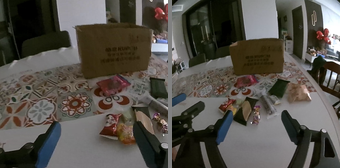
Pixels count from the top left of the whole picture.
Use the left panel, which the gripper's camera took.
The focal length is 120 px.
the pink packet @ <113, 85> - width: 45 mm
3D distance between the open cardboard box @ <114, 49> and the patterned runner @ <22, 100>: 308 mm
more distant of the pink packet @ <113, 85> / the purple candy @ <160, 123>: the pink packet
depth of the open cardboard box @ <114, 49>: 309 mm
